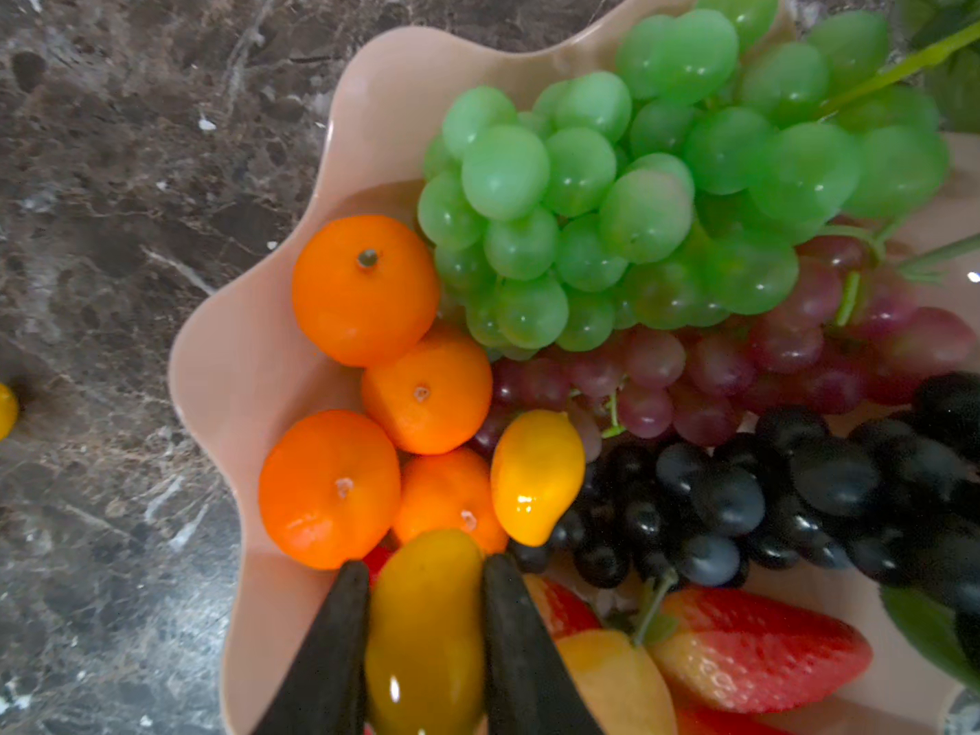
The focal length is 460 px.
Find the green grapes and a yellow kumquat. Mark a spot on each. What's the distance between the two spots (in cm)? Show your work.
Green grapes: pixel (660, 183), depth ≈ 9.4 cm
Yellow kumquat: pixel (425, 646), depth ≈ 7.8 cm
Difference across the image ≈ 9.1 cm
Depth difference = 9.4 − 7.8 = 1.6 cm
Straight-line distance = √(difference across the image² + depth difference²) = √(9.1² + 1.6²) = 9.2 cm
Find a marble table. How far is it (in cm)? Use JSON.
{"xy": [54, 124], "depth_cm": 20.4}
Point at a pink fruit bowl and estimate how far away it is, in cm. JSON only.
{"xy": [253, 368], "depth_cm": 14.1}
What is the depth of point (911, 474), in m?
0.110
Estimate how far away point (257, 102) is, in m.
0.199
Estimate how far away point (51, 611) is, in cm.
20.0
